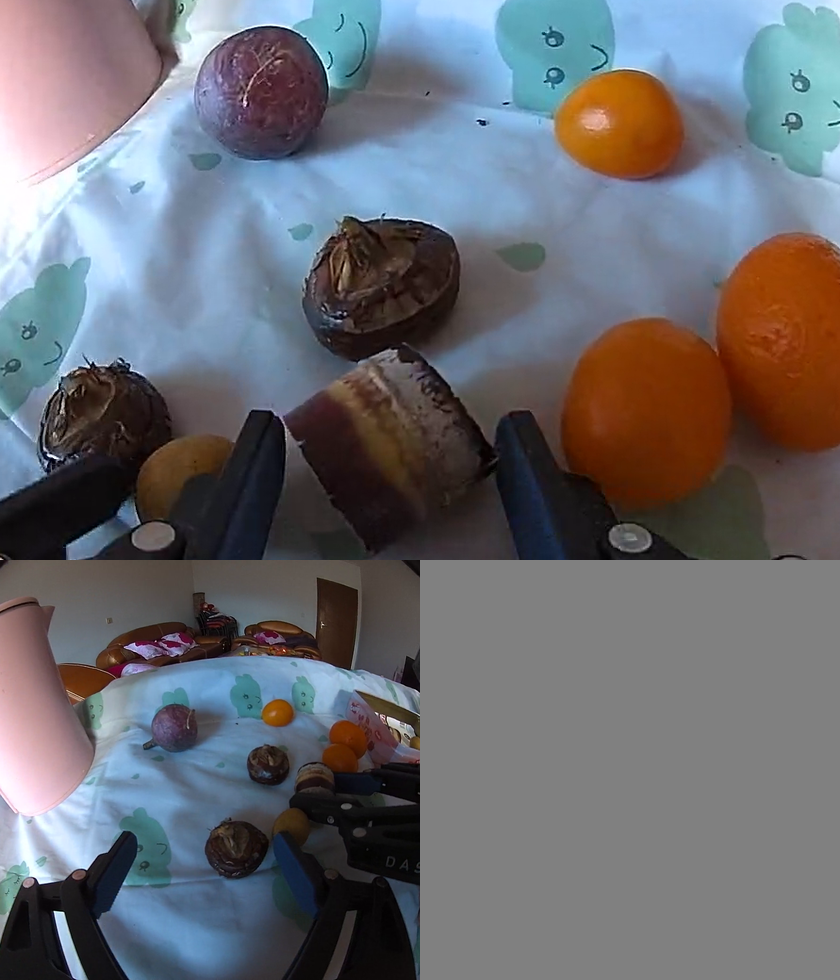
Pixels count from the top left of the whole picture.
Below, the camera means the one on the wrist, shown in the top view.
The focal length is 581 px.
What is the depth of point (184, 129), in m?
0.233
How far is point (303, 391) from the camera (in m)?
0.144
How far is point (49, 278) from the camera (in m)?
0.193
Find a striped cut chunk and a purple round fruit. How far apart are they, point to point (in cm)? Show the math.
Striped cut chunk: pixel (390, 449), depth ~ 9.8 cm
Purple round fruit: pixel (262, 92), depth ~ 18.2 cm
Difference in the image plane ~ 10.0 cm
Depth difference = 18.2 - 9.8 = 8.4 cm
Straight-line distance = sqrt(difference in the image plane**2 + depth difference**2) = sqrt(10.0**2 + 8.4**2) = 13.1 cm
